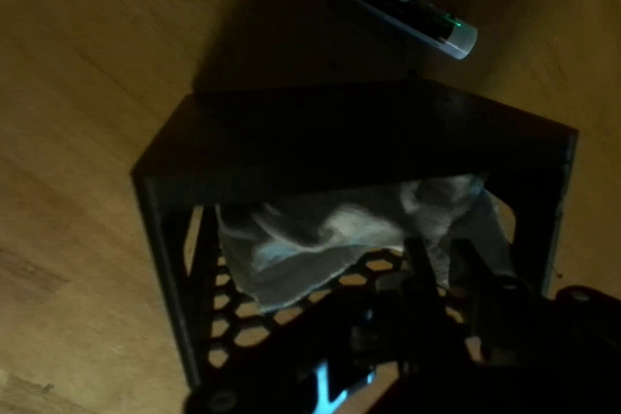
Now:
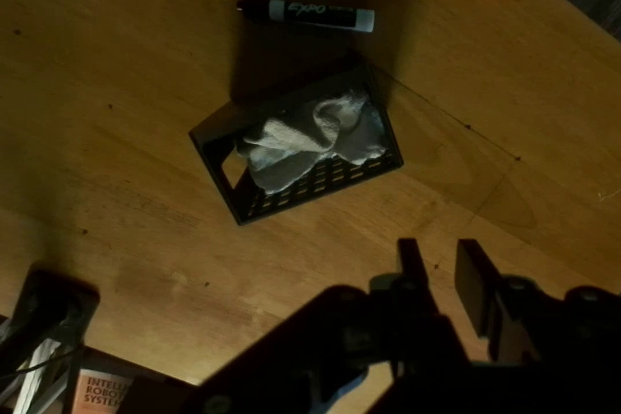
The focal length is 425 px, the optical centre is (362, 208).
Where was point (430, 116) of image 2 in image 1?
hidden
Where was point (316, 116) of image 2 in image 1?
[407, 196]
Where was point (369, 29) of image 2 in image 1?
[462, 54]
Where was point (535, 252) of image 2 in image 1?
hidden
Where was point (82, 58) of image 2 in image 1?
out of view
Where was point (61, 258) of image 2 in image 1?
out of view
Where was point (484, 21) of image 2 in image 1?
[591, 94]
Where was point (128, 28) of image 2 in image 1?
out of view
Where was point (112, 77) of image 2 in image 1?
out of view
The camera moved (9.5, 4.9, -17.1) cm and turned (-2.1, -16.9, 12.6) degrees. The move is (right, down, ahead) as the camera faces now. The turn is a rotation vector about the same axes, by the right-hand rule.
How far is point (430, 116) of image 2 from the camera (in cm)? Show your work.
In image 1: hidden, so can't triangulate
Depth by eye ≈ 43.6 cm
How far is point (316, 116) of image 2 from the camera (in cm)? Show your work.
In image 1: (407, 196)
Lens distortion: small
Without the rotation = (407, 196) rotated by (2.1, 16.9, -12.6) degrees = (535, 154)
Shift in x = 535 - 316 = 219 px
Pixels from centre = 535 - 362 = 173 px
Depth = (focal length * move right - pixels from centre * move ahead) / shift = (425 * 9.5 - 173 * (-17.1)) / 219 = (4037.5 - (-2958.3)) / 219 = 6995.8 / 219 = 31.9 cm
